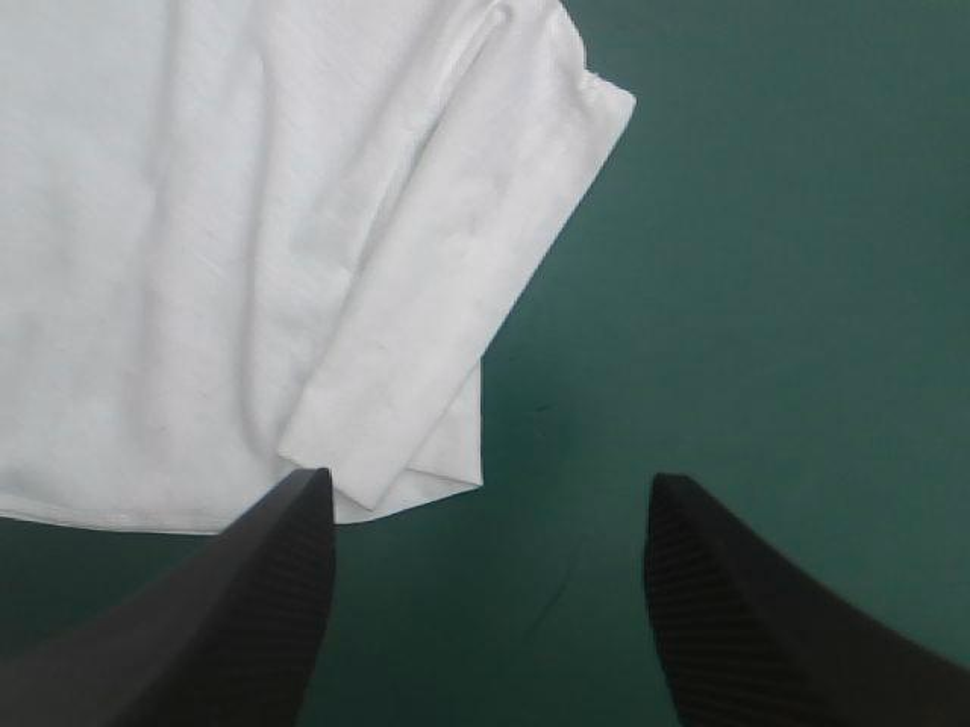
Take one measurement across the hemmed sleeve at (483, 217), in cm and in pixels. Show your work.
True size: about 20.7 cm
Opposite edges: (347, 497), (575, 30)
Size in the image = sqrt((575 - 347)^2 + (497 - 30)^2) = 520 px
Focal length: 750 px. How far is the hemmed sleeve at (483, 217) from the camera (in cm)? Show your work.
Depth = focal length * true size / size in the image = 750 * 20.7 / 520 = 29.9 cm
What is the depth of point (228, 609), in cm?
7.9
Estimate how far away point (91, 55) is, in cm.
30.0
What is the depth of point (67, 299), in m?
0.297
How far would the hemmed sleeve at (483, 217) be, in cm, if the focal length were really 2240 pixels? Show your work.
Depth = focal length * true size / size in the image = 2240 * 20.7 / 520 = 89.2 cm
